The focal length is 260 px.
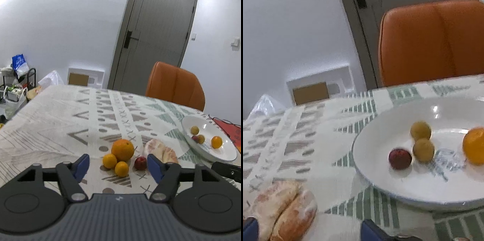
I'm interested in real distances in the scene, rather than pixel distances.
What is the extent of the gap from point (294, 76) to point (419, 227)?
1683mm

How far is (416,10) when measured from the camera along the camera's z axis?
2.451ft

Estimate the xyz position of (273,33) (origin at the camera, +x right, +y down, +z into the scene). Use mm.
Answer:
(-573, -608, 1630)

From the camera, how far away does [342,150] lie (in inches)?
13.65

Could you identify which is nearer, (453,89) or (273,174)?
(273,174)

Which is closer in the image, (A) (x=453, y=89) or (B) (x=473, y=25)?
(A) (x=453, y=89)

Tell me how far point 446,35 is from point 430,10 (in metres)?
0.091

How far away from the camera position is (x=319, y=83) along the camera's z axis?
1.734 metres

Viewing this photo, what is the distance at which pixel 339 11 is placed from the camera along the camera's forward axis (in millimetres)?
1572

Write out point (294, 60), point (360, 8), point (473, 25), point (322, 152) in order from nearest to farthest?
point (322, 152) → point (473, 25) → point (360, 8) → point (294, 60)

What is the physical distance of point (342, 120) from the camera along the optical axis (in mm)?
431

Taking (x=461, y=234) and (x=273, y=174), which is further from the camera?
(x=273, y=174)

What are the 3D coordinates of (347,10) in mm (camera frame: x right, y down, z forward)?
(-75, -701, 1566)

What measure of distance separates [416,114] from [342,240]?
195 mm

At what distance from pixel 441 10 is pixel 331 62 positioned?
106.9cm

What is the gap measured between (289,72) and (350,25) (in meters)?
0.530

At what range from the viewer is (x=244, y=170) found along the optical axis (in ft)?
1.152

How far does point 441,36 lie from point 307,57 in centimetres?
114.9

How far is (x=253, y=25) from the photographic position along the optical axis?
160.7 centimetres

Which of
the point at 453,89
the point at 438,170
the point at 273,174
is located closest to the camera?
the point at 438,170

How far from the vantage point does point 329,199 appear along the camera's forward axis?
263 millimetres

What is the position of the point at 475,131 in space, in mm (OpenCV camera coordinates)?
(119, 8, 259)

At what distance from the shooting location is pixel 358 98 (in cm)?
52.5
